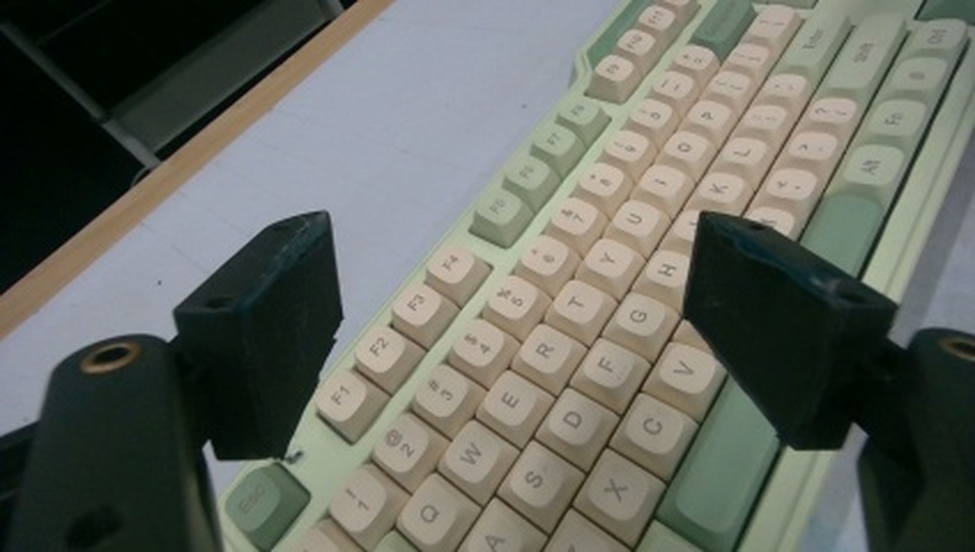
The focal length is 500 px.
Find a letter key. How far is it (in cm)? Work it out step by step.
Pixel: (541, 346)
Edge pixels: (524, 342), (571, 372)
Apparent span = √((571 − 524)² + (372 − 342)²) = 56 px
Physical span ≈ 1.7 cm
Depth = focal length × physical span / apparent span = 500 × 1.7 / 56 = 15.2 cm
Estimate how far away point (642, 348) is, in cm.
14.7
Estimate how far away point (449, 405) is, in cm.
14.9
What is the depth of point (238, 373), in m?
0.073
